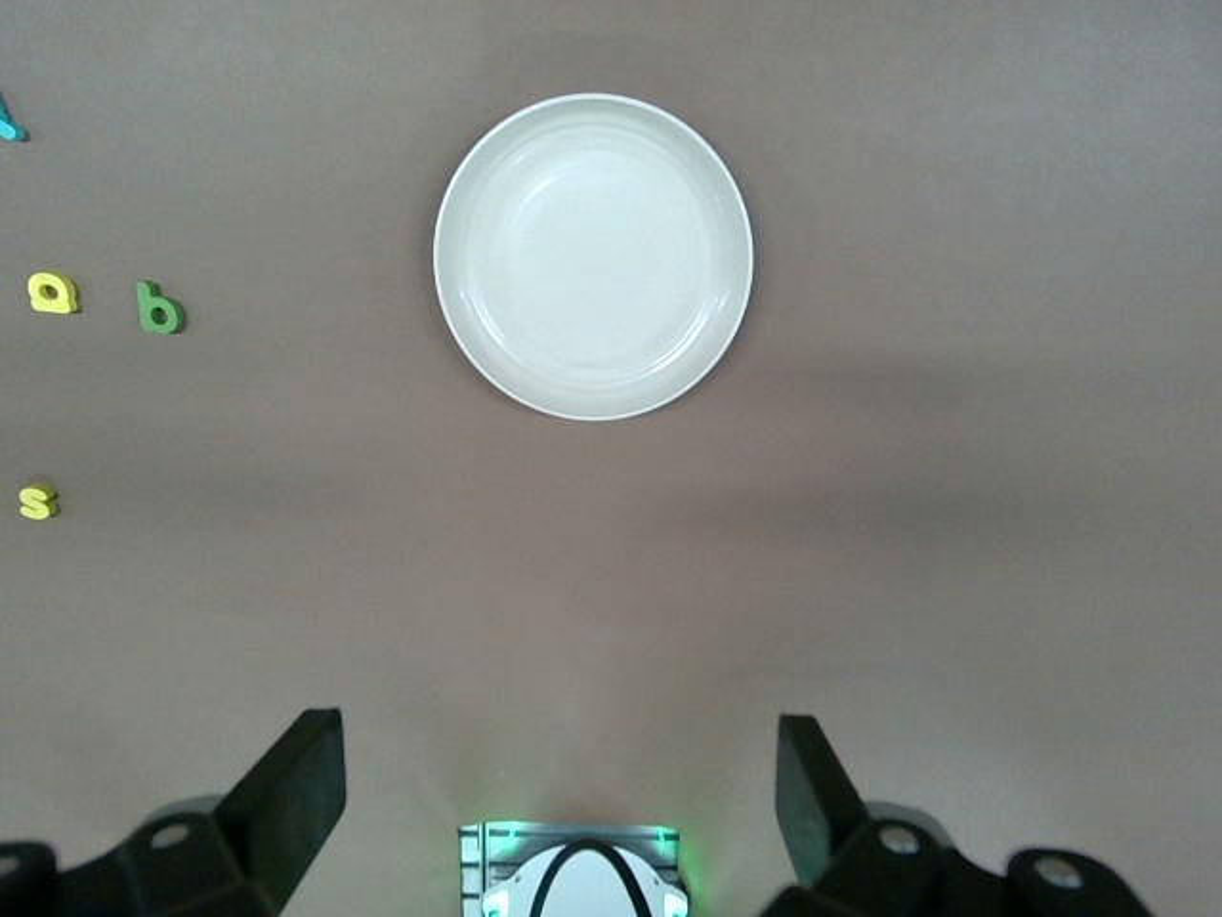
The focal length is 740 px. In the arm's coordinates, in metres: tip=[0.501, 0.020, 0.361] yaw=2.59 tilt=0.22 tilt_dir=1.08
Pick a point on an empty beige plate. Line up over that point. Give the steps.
Empty beige plate: pixel (590, 255)
Going straight down, the gripper lands at: (585, 377)
Offset right in the picture ≈ 0.005 m
Offset up in the picture ≈ 0.079 m
Picture right, in the arm's axes = (cos(yaw), sin(yaw)) = (cos(2.59), sin(2.59)) = (-0.852, 0.524)
Picture up, in the arm's axes = (-sin(yaw), cos(yaw)) = (-0.524, -0.852)
Move = offset right × picture right + offset up × picture up = 0.005 × (-0.852, 0.524) + 0.079 × (-0.524, -0.852) = (-0.046, -0.065) m
Goal = tip + move = (0.501, 0.020) + (-0.046, -0.065) = (0.455, -0.045) m
Distance to move = √((-0.046)² + (-0.065)²) = 0.080 m
Lined up before the move (within 0.02 m)? 0.080 ≥ 0.02, so no
